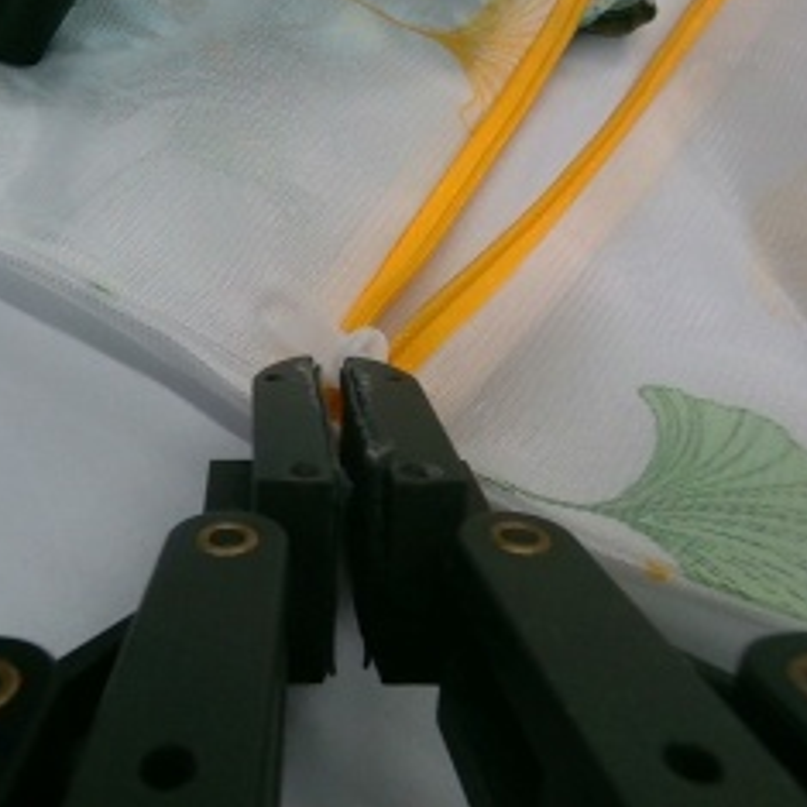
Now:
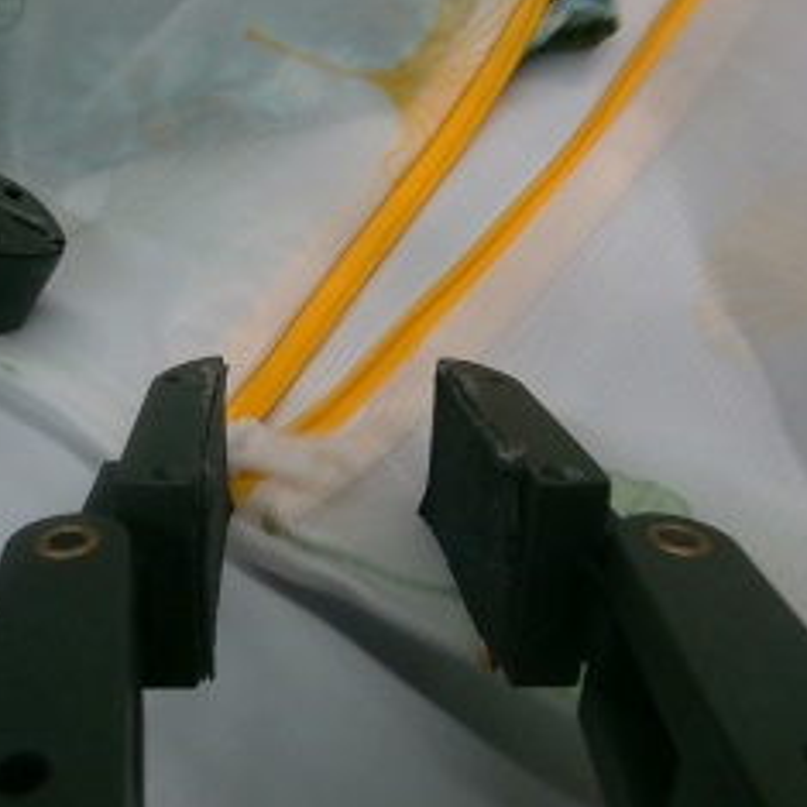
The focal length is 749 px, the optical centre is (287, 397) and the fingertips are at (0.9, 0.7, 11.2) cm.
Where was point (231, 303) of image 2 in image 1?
[327, 231]
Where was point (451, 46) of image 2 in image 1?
[505, 16]
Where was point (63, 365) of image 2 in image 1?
[156, 289]
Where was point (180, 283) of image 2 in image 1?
[267, 213]
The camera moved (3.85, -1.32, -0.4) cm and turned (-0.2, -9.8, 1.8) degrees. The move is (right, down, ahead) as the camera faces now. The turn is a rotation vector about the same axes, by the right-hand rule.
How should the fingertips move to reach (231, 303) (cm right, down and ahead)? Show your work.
Match in image 1: (327, 231)
Lens distortion: small
Corrected for the turn = (327, 231) rotated by (0.2, 9.8, -1.8) degrees = (453, 221)
Parallax in x = 453 - 231 = 222 px
Pixels from centre = 453 - 287 = 166 px
Depth = (focal length * move right - pixels from centre * move ahead) / parallax = (749 * 3.85 - 166 * (-0.4)) / 222 = (2883.65 - (-66.4)) / 222 = 2950.05 / 222 = 13.3 cm
Right of the camera = (x - centre x) * depth / focal length = (231 - 287) * 13.3 / 749 = -1.0 cm
Down from the camera = (y - centre y) * depth / focal length = (303 - 397) * 13.3 / 749 = -1.7 cm
From the fingertips = (right, down, depth) - fingertips = (-1.0, -1.7, 13.3) - (0.9, 0.7, 11.2) = (-1.9, -2.4, 2.1) cm
Between the fingers? no
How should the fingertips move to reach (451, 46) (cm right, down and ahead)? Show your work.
Match in image 1: (505, 16)
Lens distortion: small
Corrected for the turn = (505, 16) rotated by (0.2, 9.8, -1.8) degrees = (640, -22)
Parallax in x = 640 - 451 = 189 px
Pixels from centre = 640 - 287 = 353 px
Depth = (focal length * move right - pixels from centre * move ahead) / parallax = (749 * 3.85 - 353 * (-0.4)) / 189 = (2883.65 - (-141.2)) / 189 = 3024.85 / 189 = 16.0 cm
Right of the camera = (x - centre x) * depth / focal length = (451 - 287) * 16.0 / 749 = 3.5 cm
Down from the camera = (y - centre y) * depth / focal length = (46 - 397) * 16.0 / 749 = -7.5 cm
From the fingertips = (right, down, depth) - fingertips = (3.5, -7.5, 16.0) - (0.9, 0.7, 11.2) = (2.6, -8.2, 4.8) cm
Between the fingers? no
